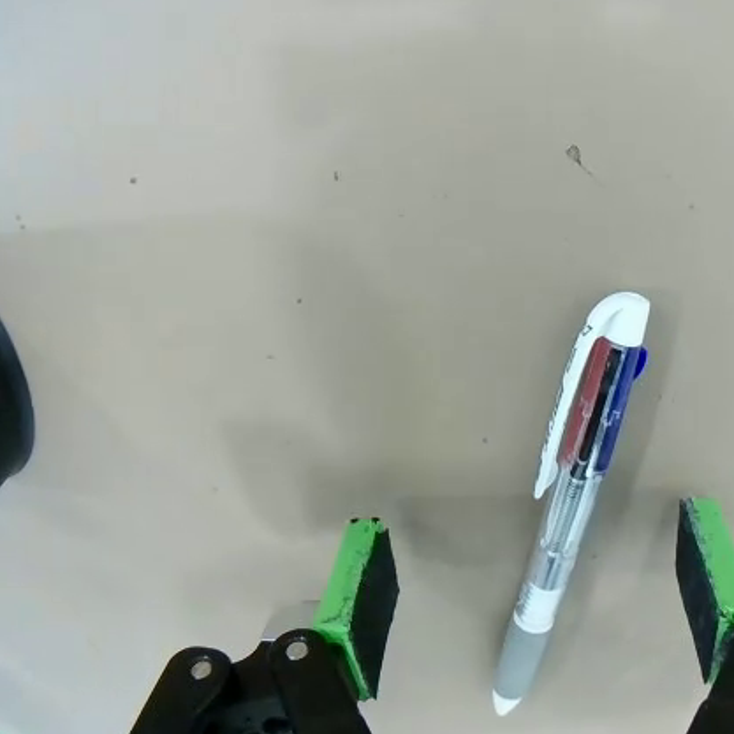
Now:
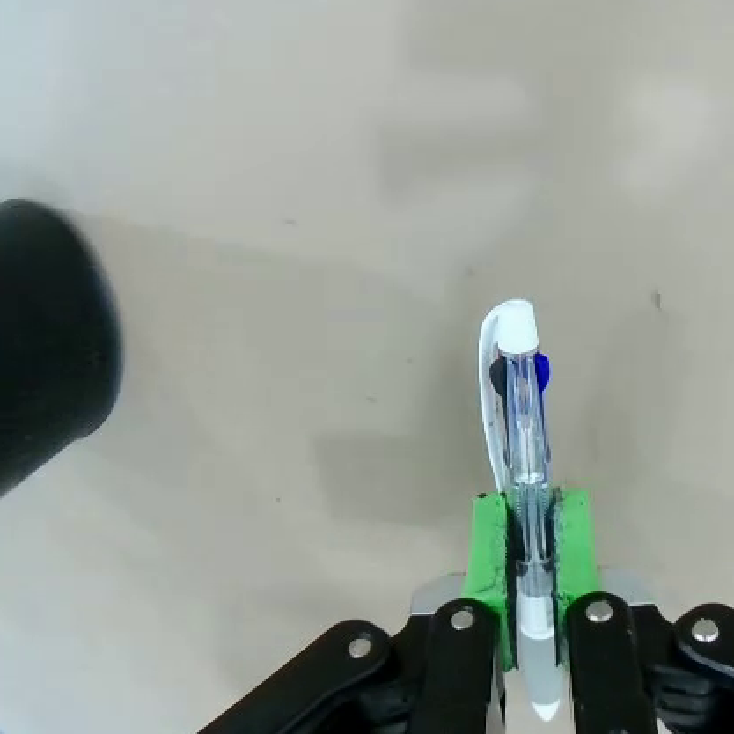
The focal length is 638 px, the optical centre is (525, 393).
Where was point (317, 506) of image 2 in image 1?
[256, 488]
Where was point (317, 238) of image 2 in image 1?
[162, 188]
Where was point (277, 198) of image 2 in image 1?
[110, 156]
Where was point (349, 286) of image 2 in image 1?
[209, 232]
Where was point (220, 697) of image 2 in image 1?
hidden
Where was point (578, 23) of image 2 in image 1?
out of view
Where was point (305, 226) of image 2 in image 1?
[146, 178]
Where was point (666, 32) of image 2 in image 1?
out of view
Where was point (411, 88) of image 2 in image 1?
out of view
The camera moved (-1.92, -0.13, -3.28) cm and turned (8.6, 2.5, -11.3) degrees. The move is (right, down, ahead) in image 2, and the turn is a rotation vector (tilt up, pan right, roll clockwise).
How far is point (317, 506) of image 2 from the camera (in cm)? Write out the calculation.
Match in image 1: (256, 488)
Lens distortion: too large to triangulate
Estimated depth ≈ 17.2 cm
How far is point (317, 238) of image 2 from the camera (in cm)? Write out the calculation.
Match in image 1: (162, 188)
Lens distortion: too large to triangulate
Estimated depth ≈ 14.2 cm
